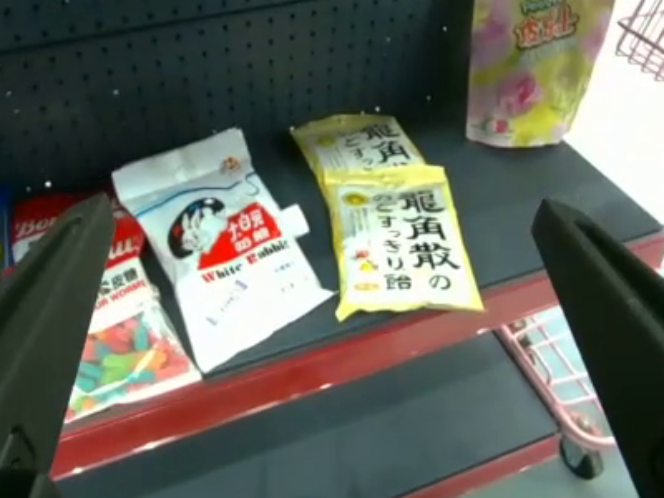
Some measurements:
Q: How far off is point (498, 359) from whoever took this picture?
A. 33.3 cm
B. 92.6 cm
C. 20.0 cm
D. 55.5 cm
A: B. 92.6 cm
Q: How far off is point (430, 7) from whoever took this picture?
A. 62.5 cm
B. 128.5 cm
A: A. 62.5 cm
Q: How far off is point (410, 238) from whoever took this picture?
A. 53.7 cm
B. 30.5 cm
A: A. 53.7 cm
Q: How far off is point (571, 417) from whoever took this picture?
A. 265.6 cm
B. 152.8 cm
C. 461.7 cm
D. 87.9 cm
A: D. 87.9 cm
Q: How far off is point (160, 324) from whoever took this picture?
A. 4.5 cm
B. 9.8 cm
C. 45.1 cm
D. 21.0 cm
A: C. 45.1 cm
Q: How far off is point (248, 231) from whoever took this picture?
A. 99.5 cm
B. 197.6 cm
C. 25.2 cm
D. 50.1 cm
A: D. 50.1 cm
